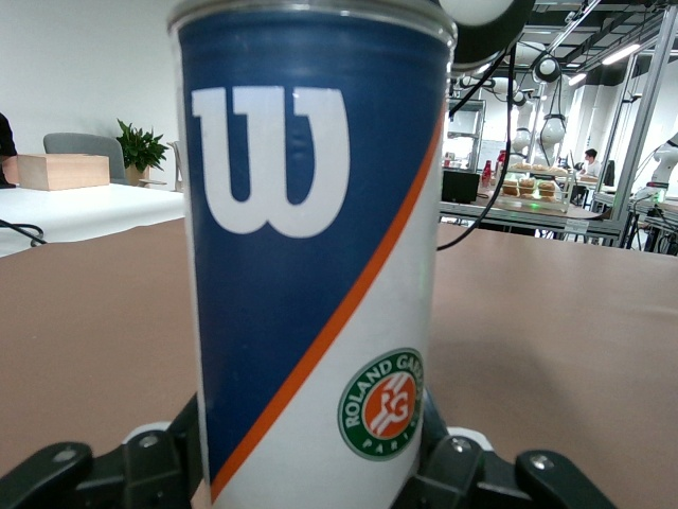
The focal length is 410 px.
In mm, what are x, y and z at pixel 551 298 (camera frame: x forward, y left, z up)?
(596, -305, -57)

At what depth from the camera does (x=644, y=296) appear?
2.140 feet

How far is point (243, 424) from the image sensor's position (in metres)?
0.093

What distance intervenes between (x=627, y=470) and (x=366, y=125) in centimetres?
30.8

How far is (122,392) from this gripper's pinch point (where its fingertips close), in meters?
0.199

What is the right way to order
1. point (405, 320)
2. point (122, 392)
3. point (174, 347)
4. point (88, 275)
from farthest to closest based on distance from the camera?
point (88, 275), point (174, 347), point (122, 392), point (405, 320)

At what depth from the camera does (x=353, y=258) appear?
0.268 ft

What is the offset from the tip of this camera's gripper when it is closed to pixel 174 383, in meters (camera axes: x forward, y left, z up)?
(0.146, 0.117, -0.032)

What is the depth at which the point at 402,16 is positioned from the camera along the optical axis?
74 mm

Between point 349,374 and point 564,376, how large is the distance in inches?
14.29

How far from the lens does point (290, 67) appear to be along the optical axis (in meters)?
0.072

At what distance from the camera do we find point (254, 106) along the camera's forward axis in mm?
74

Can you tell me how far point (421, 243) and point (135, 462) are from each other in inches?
3.52

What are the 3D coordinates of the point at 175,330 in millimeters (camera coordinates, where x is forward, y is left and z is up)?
(395, 161, -69)

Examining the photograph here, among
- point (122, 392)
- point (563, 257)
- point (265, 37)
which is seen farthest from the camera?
point (563, 257)

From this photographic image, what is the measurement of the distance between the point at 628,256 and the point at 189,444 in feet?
3.625

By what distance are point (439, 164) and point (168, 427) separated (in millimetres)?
107

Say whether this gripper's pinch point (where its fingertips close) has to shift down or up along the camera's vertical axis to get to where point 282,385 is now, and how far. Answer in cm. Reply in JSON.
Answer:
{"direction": "up", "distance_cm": 3.5}

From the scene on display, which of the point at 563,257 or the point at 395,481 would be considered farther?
the point at 563,257

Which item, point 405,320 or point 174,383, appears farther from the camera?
point 174,383

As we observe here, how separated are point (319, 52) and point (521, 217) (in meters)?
1.712

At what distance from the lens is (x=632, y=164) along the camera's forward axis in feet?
5.052

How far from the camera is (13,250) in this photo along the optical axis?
0.595m

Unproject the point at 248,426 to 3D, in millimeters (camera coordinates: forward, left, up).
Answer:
(92, 21, -38)

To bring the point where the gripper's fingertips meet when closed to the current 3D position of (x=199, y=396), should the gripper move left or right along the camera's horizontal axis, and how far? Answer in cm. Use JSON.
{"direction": "left", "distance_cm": 2.7}

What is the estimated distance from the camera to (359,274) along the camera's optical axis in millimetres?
83

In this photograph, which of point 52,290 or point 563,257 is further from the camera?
point 563,257
